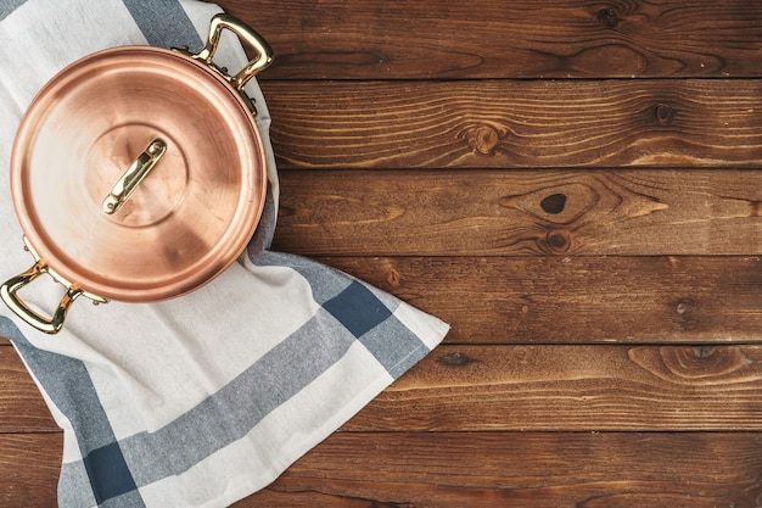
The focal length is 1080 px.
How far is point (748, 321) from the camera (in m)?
1.155
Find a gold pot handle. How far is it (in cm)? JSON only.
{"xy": [246, 38], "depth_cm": 93.2}
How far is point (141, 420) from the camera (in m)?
1.092
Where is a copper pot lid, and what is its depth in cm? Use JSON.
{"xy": [152, 144], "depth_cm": 90.7}
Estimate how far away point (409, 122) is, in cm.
112.6
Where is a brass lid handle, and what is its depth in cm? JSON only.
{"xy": [134, 176], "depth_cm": 88.1}
